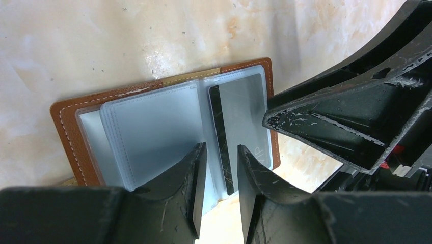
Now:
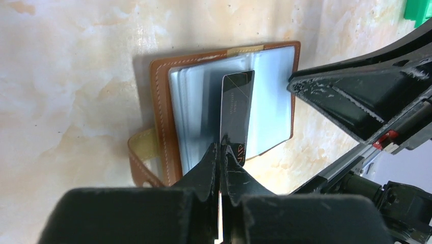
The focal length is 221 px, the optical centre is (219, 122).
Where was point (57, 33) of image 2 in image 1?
out of view
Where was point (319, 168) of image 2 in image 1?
[335, 165]
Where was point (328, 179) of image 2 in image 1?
[352, 175]
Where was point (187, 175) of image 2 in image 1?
on the gripper
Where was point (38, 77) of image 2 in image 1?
out of view
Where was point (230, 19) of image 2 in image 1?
[132, 25]
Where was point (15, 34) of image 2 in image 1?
out of view
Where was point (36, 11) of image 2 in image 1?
out of view
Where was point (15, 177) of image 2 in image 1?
out of view
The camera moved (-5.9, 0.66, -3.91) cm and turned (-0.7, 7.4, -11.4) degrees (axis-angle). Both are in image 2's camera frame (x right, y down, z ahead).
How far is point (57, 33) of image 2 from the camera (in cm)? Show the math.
Match in image 1: out of view, so can't triangulate
Depth ≈ 9.5 cm
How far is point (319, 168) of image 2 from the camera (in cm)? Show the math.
Match in image 1: (335, 165)
Lens distortion: small
Without the rotation = (335, 165) rotated by (0.7, -7.4, 11.4) degrees = (291, 178)
Disparity in x = 291 − 319 = -28 px
Pixels from centre = 291 − 219 = 72 px
Depth = (focal length × move right − pixels from centre × move ahead) / disparity = (221 × (-5.9) − 72 × (-3.91)) / (-28) = (-1303.9 − (-281.52)) / (-28) = -1022.38 / (-28) = 36.5 cm
